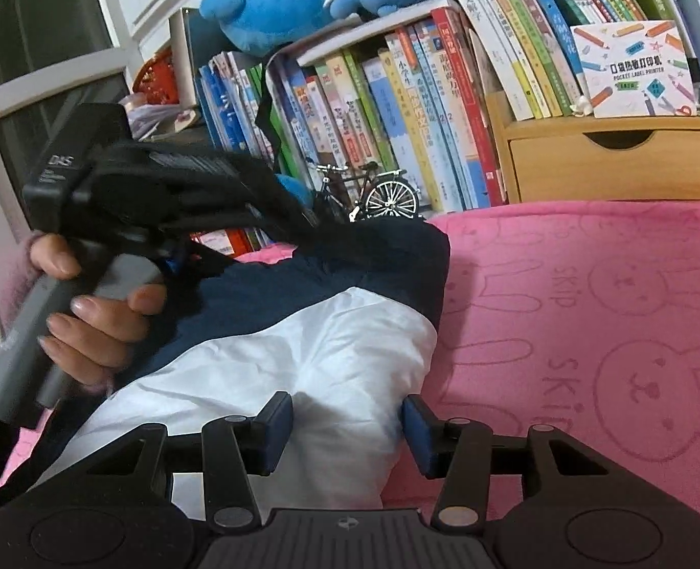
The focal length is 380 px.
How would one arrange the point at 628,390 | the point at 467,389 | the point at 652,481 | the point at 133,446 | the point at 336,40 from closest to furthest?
the point at 133,446 → the point at 652,481 → the point at 628,390 → the point at 467,389 → the point at 336,40

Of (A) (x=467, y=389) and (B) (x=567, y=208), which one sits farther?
(B) (x=567, y=208)

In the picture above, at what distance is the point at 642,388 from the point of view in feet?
0.45

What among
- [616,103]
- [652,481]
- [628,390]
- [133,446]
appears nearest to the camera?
[133,446]

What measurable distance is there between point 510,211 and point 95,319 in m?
0.35

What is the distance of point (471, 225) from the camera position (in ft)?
1.20

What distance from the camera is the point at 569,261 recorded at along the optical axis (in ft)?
0.82

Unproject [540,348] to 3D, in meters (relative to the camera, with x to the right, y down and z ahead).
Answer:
(0.104, 0.033, 0.190)

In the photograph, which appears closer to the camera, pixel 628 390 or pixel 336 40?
pixel 628 390

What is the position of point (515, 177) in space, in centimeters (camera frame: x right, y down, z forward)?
(16.6, -11.0, 35.3)

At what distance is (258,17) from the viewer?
1.265 ft

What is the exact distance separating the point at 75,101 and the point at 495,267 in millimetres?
903

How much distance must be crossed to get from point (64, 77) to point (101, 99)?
0.12m

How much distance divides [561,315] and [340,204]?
12.90 inches

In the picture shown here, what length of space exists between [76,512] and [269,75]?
0.50 m

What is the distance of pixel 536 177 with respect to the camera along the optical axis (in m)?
0.33

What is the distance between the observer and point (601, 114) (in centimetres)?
28.0

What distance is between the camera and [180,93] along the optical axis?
1.513 feet

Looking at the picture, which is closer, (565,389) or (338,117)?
(565,389)

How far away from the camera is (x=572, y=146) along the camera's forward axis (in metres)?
0.30

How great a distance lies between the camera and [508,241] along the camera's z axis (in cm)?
31.3

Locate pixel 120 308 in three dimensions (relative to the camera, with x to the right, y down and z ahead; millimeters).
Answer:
(-114, 10, 168)

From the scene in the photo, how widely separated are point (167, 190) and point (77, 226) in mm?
64
